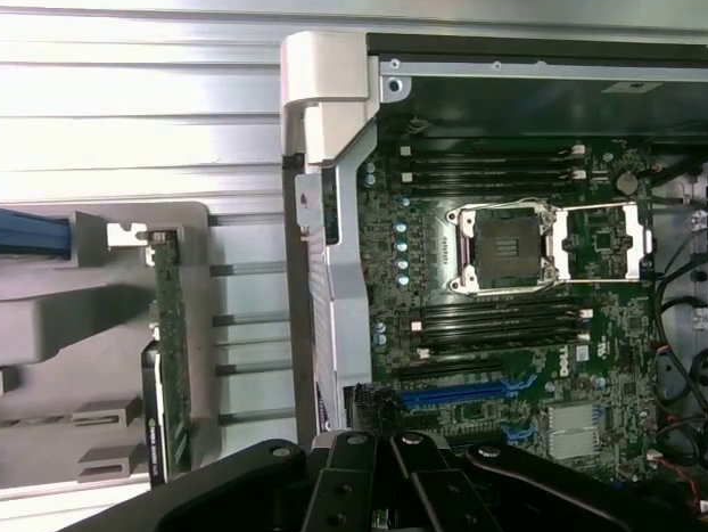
[request] What's the range from the camera to the surface at (123, 196) (cm)? A rough figure will do. Number only.
[reply] 34
[request] Of the surface at (38, 431) and the surface at (649, 414), which one is farther from the camera?
[reply] surface at (649, 414)
[request] Is the surface at (315, 218) in front of the surface at (641, 361), as seen from the camera?
[reply] yes
[request] Report the point-to-point distance between the surface at (123, 196) and the surface at (649, 414). In cm, please. A rough figure will do. Number only.
[reply] 48
[request] distance the surface at (641, 361) and the surface at (315, 218)
In cm, please. A rough figure will do. Number only.
[reply] 35
